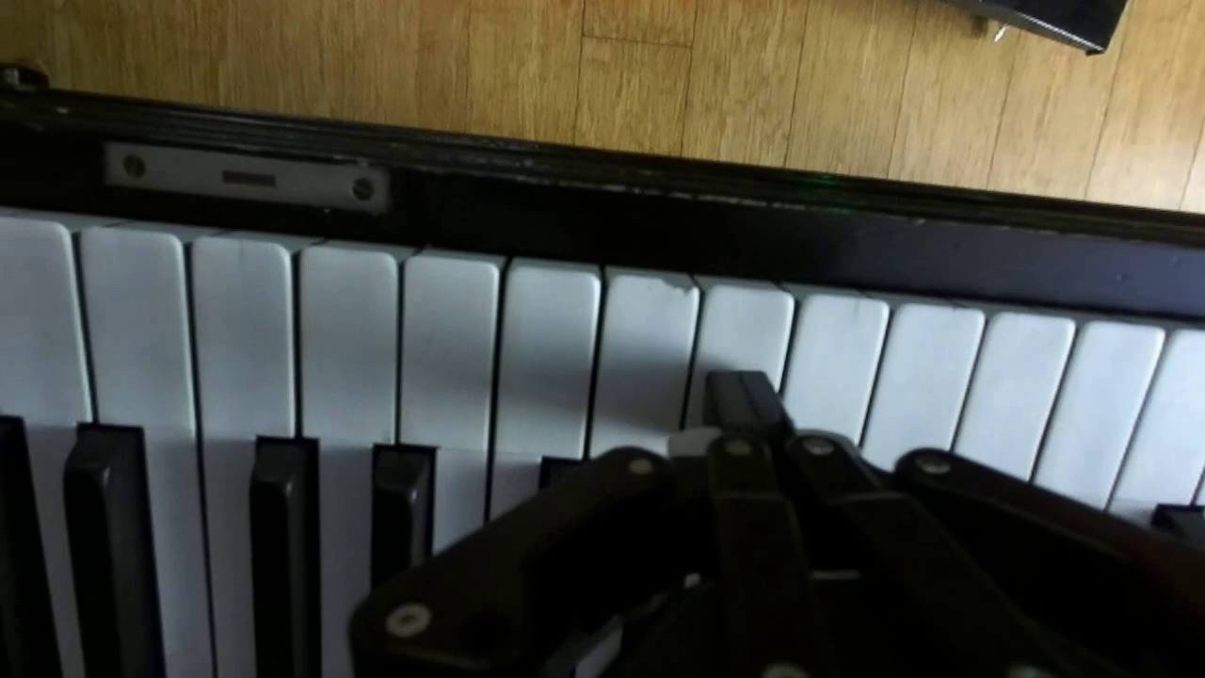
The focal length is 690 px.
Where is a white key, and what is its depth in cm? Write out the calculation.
Pixel: (744, 330)
Edges: (697, 351), (784, 362)
Size in pixels = √((784 − 697)² + (362 − 351)²) = 88 px
Actual size ≈ 2.1 cm
Distance from the camera = focal length × actual size ÷ size in pixels = 690 × 2.1 ÷ 88 = 16.5 cm
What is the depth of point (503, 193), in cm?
17.3
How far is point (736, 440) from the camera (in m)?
0.129
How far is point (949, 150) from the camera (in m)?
0.882
